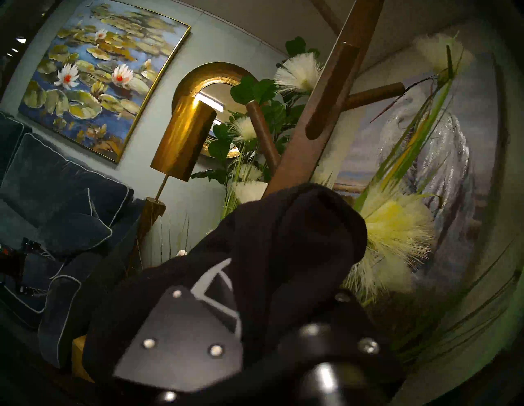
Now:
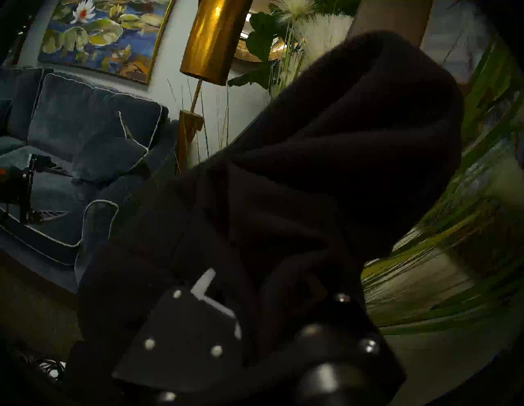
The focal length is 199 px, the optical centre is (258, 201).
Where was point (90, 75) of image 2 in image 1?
[65, 144]
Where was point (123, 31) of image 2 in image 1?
[102, 110]
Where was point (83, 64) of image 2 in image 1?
[60, 130]
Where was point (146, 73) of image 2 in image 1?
[118, 153]
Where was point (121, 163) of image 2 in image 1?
[85, 241]
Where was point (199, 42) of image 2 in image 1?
[169, 148]
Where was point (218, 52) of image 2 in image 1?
[184, 157]
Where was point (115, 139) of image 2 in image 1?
[82, 216]
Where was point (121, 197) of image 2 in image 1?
[83, 274]
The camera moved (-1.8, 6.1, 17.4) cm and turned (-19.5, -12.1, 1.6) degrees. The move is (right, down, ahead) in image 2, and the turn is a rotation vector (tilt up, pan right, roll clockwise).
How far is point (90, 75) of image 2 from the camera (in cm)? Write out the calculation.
Same point in image 1: (65, 144)
Lens distortion: too large to triangulate
Depth by eye: about 117.8 cm
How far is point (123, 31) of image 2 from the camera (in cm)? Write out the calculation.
Same point in image 1: (102, 110)
Lens distortion: too large to triangulate
Depth by eye: about 105.0 cm
